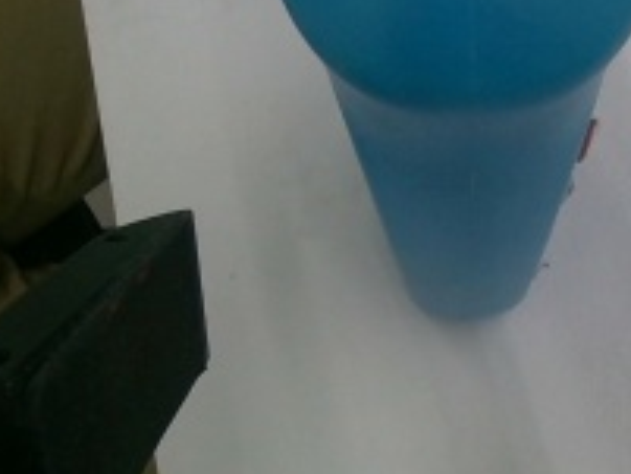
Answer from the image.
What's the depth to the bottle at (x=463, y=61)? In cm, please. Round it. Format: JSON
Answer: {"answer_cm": 7}
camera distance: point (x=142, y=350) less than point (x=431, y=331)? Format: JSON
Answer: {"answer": true}
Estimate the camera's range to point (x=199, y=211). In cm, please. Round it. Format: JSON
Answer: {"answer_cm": 25}
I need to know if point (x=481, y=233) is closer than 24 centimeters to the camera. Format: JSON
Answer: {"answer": true}
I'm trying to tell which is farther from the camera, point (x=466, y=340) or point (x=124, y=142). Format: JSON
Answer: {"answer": "point (x=124, y=142)"}
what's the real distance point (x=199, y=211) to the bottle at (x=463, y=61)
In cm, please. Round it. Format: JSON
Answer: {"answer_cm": 19}
